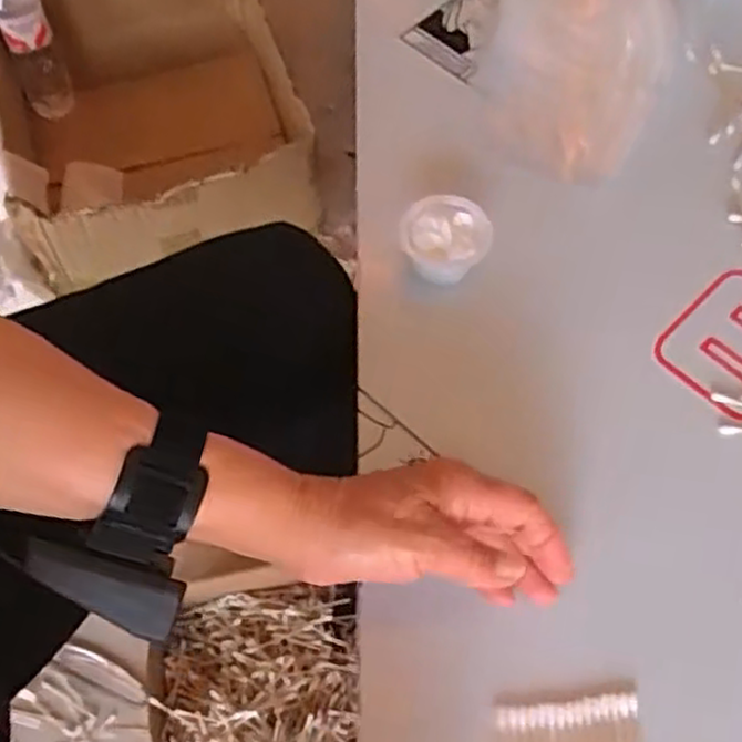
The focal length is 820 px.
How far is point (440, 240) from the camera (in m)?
0.486
